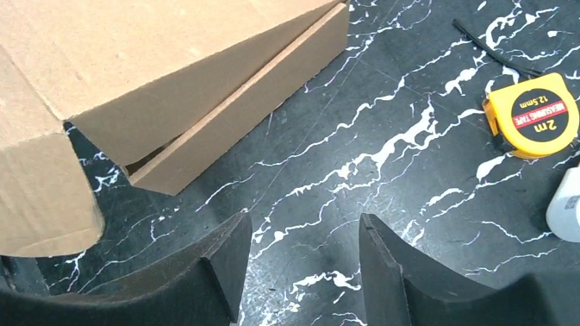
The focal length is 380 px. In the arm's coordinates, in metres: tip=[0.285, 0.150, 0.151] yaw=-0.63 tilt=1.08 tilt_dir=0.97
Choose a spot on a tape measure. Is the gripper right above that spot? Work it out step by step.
Tape measure: at (530, 109)
Going straight down, the gripper lands at: (319, 236)
Gap right in the picture ≈ 0.154 m
Gap up in the picture ≈ 0.088 m
Picture right, in the arm's axes = (cos(yaw), sin(yaw)) = (cos(-0.63), sin(-0.63)) = (0.808, -0.589)
Picture up, in the arm's axes = (-sin(yaw), cos(yaw)) = (0.589, 0.808)
Move = gap right × picture right + gap up × picture up = 0.154 × (0.808, -0.589) + 0.088 × (0.589, 0.808) = (0.176, -0.020) m
New position = tip + move = (0.285, 0.150) + (0.176, -0.020) = (0.461, 0.130) m
Distance to move = √(0.176² + (-0.020)²) = 0.177 m
Lined up (within 0.02 m)? 0.177 ≥ 0.02, so no
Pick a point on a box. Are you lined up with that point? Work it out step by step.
Box: at (121, 50)
Going straight down, the gripper lands at: (319, 236)
Gap right in the picture ≈ -0.089 m
Gap up in the picture ≈ 0.083 m
Picture right, in the arm's axes = (cos(yaw), sin(yaw)) = (cos(-0.63), sin(-0.63)) = (0.808, -0.589)
Picture up, in the arm's axes = (-sin(yaw), cos(yaw)) = (0.589, 0.808)
Move = gap right × picture right + gap up × picture up = -0.089 × (0.808, -0.589) + 0.083 × (0.589, 0.808) = (-0.023, 0.119) m
New position = tip + move = (0.285, 0.150) + (-0.023, 0.119) = (0.262, 0.269) m
Distance to move = √((-0.023)² + 0.119²) = 0.121 m
Lined up (within 0.02 m)? 0.121 ≥ 0.02, so no
